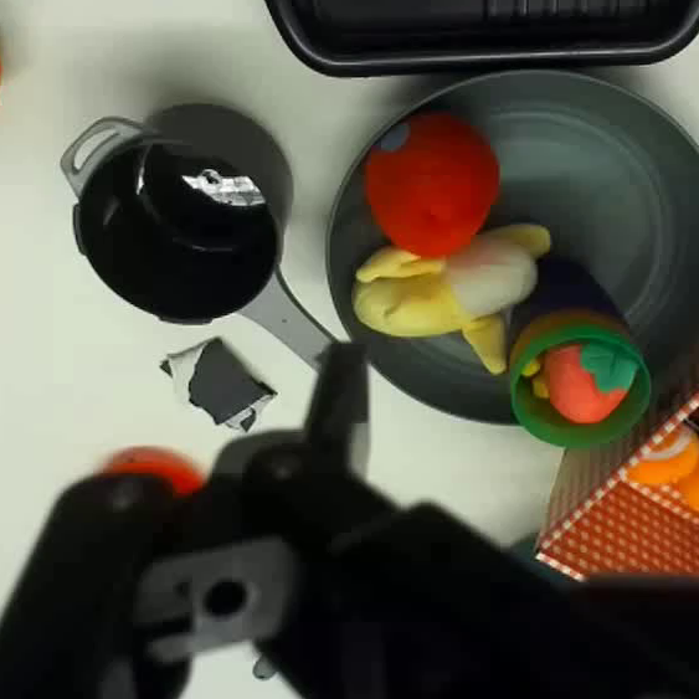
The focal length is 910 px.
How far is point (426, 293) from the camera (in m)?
0.54
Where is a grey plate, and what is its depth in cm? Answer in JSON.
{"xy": [610, 181], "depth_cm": 57.2}
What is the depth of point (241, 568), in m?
0.11
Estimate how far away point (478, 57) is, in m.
0.52
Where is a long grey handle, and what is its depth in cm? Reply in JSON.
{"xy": [273, 308], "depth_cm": 53.8}
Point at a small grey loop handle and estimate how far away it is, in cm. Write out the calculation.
Location: (118, 132)
Edge pixels: (66, 178), (126, 120)
Span in pixels = √((126 − 66)² + (178 − 120)²) = 83 px
Physical span ≈ 4.8 cm
Depth = focal length × physical span / span in pixels = 910 × 4.8 / 83 = 52.6 cm
